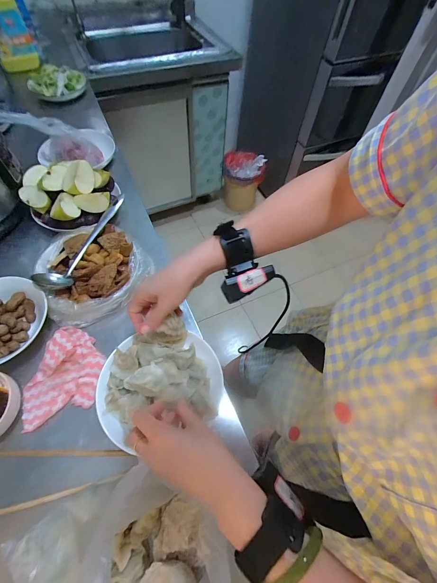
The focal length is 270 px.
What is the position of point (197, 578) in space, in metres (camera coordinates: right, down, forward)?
(-0.023, 0.317, 0.294)

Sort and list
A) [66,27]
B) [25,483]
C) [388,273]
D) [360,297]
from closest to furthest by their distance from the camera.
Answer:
1. [388,273]
2. [360,297]
3. [25,483]
4. [66,27]

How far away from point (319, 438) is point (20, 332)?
46.9cm

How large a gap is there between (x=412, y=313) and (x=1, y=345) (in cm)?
53.2

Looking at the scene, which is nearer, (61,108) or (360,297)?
(360,297)

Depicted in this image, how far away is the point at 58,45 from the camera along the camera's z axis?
1.167 metres

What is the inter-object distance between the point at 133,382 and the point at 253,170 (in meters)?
1.481

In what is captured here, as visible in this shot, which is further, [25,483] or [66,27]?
[66,27]

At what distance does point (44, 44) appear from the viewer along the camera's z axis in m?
1.117

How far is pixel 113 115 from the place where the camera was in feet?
3.862

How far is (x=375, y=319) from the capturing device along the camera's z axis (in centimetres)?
21.2

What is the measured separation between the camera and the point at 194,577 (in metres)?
0.293

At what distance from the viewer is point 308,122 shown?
1392mm

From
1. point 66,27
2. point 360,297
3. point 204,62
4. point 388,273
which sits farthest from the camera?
point 66,27

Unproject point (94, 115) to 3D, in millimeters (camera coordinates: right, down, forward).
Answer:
(-426, -606, 914)

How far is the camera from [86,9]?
128.4cm

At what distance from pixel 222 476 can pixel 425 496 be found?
0.159 metres

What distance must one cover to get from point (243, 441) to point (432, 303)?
0.320 metres

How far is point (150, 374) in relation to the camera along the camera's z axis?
1.165 feet

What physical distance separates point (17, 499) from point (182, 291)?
0.367 m

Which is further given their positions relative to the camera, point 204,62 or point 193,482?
point 204,62

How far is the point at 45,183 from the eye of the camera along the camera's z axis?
52.5 centimetres

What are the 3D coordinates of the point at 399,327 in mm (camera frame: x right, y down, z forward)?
(128, 25, 189)
